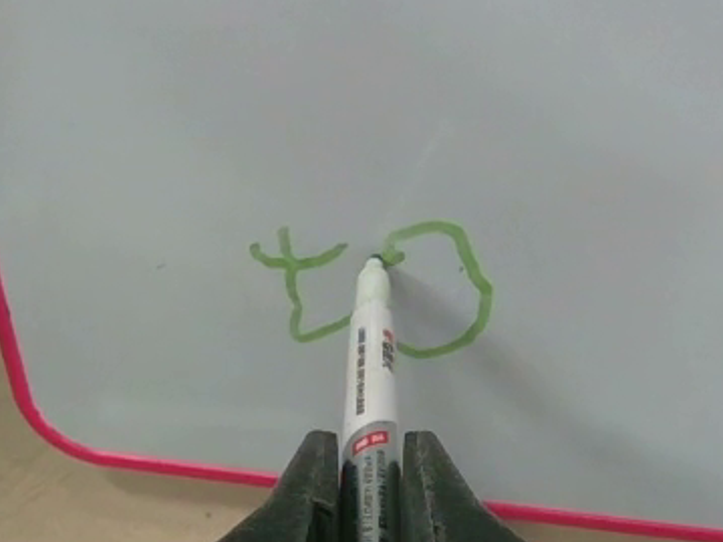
Q1. Let me know the depth of the spot at (353, 446).
A1. Approximately 14.2 cm

Q2. Tell me the distance from the viewpoint to the spot at (49, 299).
A2. Approximately 24.8 cm

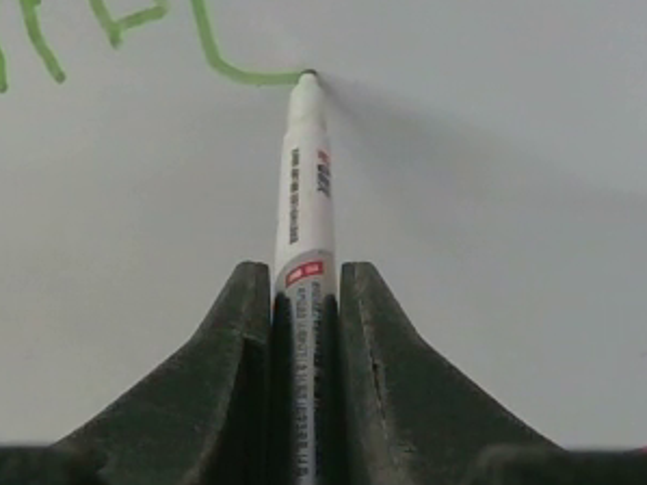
Q3. Let me know the depth of the spot at (570, 226).
A3. Approximately 23.6 cm

Q4. Tell me the distance from the viewpoint to the spot at (206, 202).
A4. Approximately 22.5 cm

